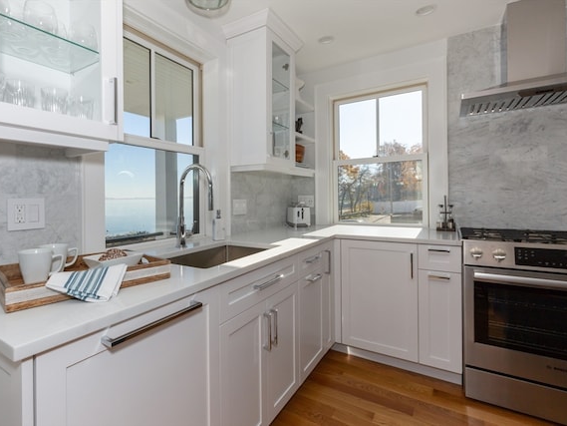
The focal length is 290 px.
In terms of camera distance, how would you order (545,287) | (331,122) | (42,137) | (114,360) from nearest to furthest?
(114,360)
(42,137)
(545,287)
(331,122)

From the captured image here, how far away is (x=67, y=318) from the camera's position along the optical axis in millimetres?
717

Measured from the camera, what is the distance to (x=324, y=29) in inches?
84.3

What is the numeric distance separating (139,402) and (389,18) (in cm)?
248

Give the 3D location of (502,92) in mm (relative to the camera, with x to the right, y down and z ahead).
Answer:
(1281, -703, 1691)

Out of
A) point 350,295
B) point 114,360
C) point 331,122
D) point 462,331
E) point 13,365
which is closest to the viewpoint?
point 13,365

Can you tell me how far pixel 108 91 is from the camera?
1.09 metres

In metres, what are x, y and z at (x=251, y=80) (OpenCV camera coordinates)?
(-0.22, -0.91, 2.03)

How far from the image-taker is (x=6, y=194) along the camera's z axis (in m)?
1.08

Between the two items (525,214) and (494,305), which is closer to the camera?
(494,305)

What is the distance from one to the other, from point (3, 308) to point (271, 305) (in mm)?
952

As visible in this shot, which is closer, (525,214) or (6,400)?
(6,400)

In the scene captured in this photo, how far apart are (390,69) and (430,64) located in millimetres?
319

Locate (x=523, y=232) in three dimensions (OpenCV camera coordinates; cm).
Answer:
(155, 13, 186)

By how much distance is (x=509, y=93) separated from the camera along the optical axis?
1693 mm

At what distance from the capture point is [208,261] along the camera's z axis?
1.81 meters

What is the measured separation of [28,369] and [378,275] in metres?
1.81

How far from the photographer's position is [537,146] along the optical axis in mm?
1998

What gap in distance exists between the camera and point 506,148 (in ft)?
6.86

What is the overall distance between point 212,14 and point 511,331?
2.53m

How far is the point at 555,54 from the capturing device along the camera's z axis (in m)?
1.76

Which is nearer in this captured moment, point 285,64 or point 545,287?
point 545,287

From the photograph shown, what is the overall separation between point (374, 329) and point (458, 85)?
1.96m
